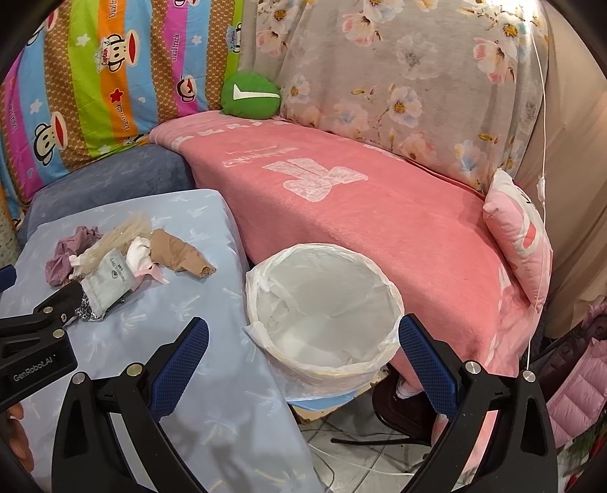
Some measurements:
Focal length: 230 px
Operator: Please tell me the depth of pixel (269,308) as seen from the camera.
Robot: 16.9 inches.
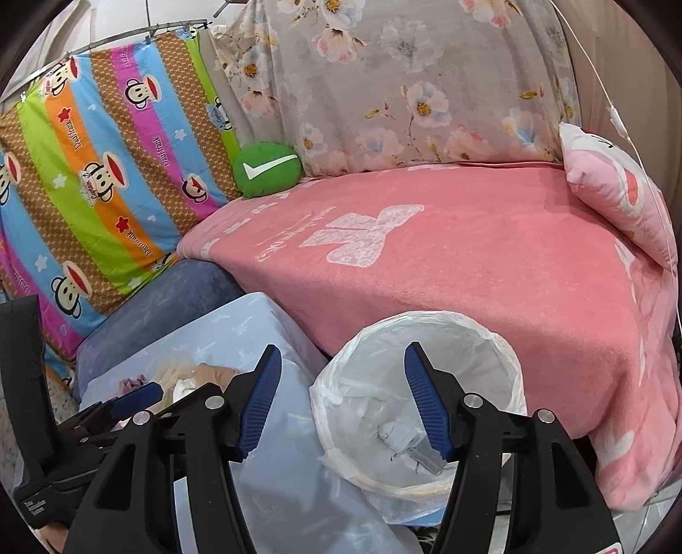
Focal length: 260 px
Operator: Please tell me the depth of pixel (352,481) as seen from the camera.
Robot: 7.9 inches.
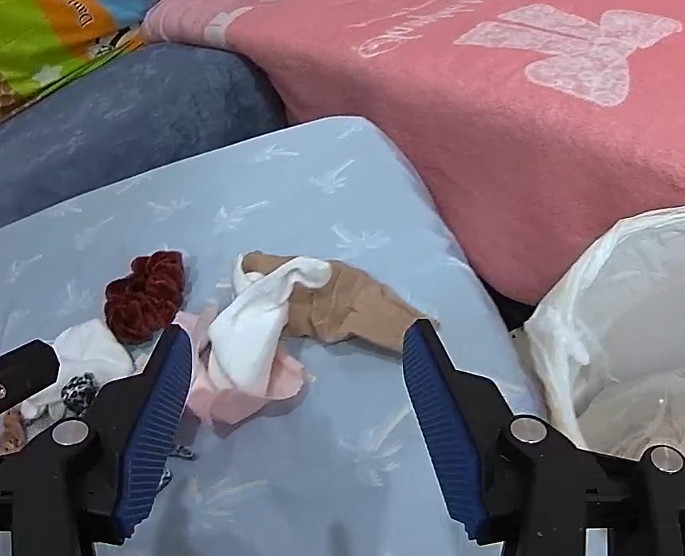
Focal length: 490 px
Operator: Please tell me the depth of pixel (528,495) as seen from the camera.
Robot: 2.7 inches.
